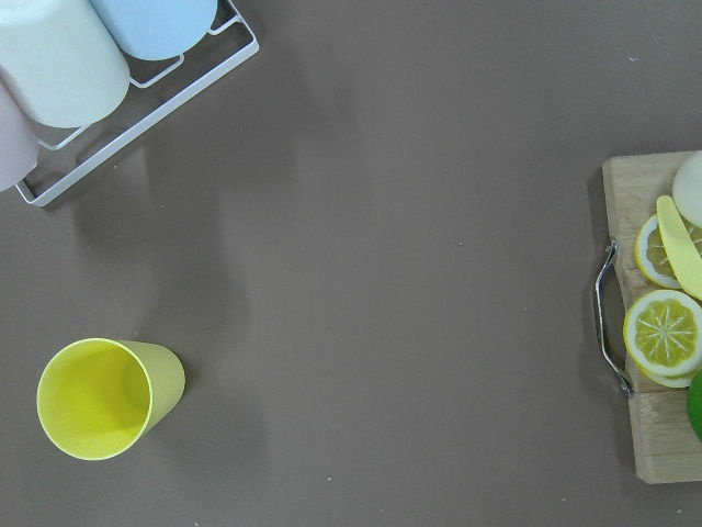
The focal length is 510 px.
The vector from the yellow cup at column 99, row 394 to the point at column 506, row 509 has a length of three hundred fourteen millimetres.
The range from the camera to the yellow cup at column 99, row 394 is three hundred seventy-seven millimetres.
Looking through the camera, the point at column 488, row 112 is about four hundred five millimetres away.
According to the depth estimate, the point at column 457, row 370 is three hundred ninety millimetres from the camera.
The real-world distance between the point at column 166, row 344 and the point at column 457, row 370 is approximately two hundred thirty millimetres.
